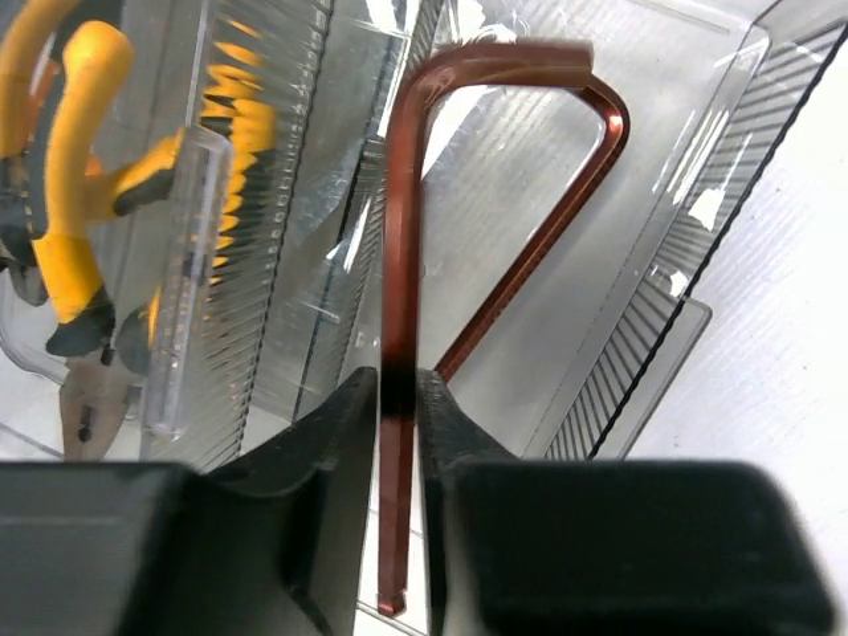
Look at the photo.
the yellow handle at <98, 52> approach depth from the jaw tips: 1.6 in
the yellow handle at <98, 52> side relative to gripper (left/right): left
